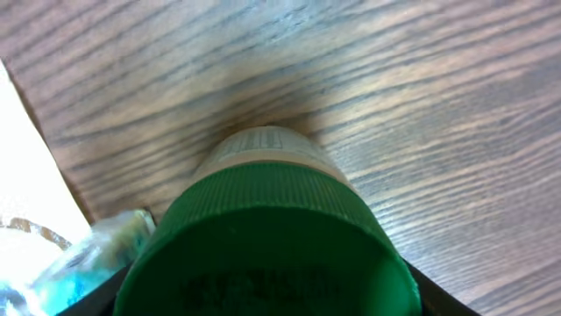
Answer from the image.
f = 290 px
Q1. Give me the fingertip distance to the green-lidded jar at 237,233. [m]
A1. Something like 0.046 meters.

